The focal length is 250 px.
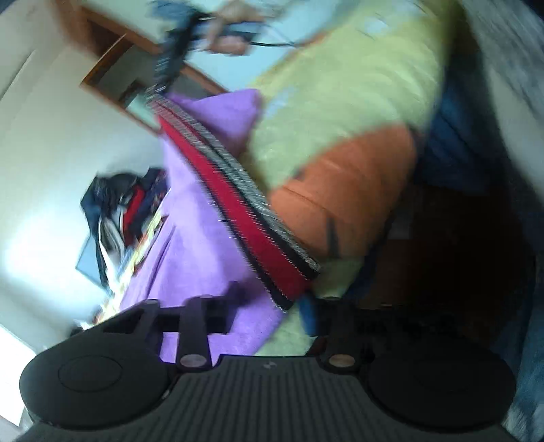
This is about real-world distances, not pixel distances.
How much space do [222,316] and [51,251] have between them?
3.061m

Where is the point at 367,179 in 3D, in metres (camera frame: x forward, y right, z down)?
(0.145, 0.060, -0.030)

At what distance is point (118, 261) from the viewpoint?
1806mm

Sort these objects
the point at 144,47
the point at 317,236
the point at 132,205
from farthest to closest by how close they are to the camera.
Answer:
the point at 132,205 → the point at 144,47 → the point at 317,236

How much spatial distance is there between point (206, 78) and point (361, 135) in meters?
1.686

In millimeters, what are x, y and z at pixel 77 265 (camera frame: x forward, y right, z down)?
(2151, -2087, 405)

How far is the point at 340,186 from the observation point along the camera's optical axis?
14.5 centimetres

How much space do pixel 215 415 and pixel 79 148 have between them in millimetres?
2862

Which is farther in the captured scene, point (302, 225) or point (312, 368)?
point (302, 225)

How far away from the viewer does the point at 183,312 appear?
8.7 cm

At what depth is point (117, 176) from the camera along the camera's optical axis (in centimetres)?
203.5

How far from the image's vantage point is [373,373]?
5.3 cm

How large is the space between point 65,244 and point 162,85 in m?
2.686

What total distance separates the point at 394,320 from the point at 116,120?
2831 mm

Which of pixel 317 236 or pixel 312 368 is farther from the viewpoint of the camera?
pixel 317 236

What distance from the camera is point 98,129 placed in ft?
6.624

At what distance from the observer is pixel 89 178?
2079 mm

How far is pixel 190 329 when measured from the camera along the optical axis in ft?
0.246

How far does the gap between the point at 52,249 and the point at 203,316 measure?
304.5 centimetres

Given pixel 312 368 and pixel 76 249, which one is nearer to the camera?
pixel 312 368

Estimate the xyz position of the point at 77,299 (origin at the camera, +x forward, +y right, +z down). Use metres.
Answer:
(2.210, -2.203, 0.819)

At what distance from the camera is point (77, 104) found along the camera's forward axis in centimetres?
183.5

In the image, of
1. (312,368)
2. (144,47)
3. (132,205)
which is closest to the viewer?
(312,368)
